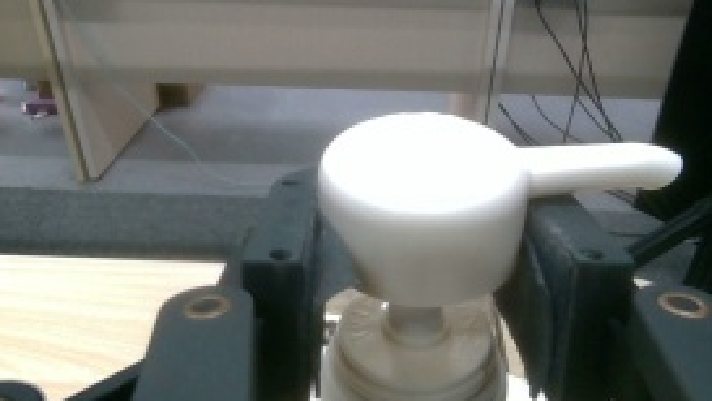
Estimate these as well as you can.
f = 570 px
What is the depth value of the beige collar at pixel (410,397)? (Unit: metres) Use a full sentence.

Looking through the camera, the beige collar at pixel (410,397) is about 0.09 metres away.

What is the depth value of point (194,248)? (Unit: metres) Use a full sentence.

Looking through the camera, point (194,248) is about 1.52 metres away.

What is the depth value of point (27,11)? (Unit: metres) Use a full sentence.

Looking through the camera, point (27,11) is about 1.48 metres away.

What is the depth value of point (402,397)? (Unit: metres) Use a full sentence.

Looking through the camera, point (402,397) is about 0.09 metres away.

